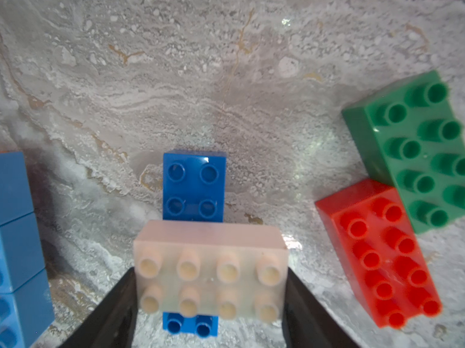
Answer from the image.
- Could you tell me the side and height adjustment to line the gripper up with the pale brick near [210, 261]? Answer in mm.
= right by 1, up by 17
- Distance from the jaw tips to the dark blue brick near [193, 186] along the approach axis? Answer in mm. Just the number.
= 24
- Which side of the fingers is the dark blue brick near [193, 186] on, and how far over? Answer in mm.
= left by 8
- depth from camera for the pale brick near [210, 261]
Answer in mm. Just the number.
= 83
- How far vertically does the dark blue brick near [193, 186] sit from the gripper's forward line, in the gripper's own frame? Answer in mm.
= up by 32
